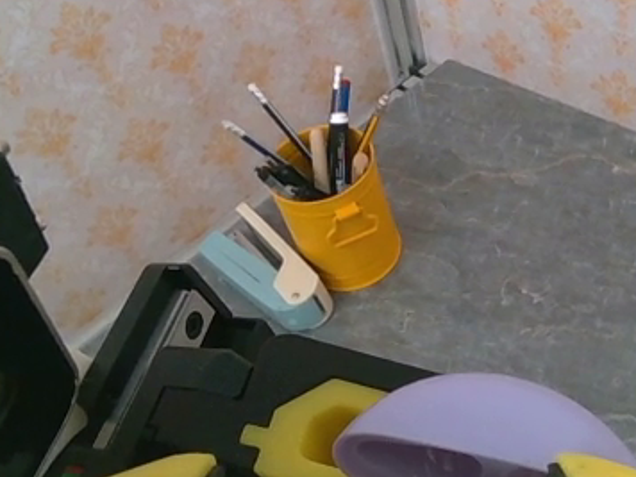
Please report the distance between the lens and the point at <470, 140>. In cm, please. About 71.3 cm.
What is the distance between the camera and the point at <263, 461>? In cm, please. 11.3 cm from the camera.
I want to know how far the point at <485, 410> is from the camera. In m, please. 0.095 m, roughly.
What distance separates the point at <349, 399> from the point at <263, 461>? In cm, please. Approximately 1.7 cm.
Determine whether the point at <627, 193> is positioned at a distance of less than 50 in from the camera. yes
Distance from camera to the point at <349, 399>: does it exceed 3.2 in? yes
